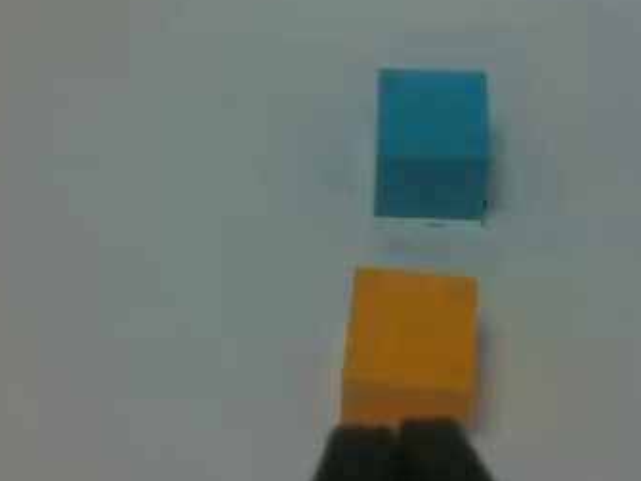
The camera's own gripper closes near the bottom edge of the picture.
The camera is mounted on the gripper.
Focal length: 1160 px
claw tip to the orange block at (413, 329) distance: 24 centimeters
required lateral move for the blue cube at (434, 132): right
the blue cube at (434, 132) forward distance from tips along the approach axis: 29 centimeters
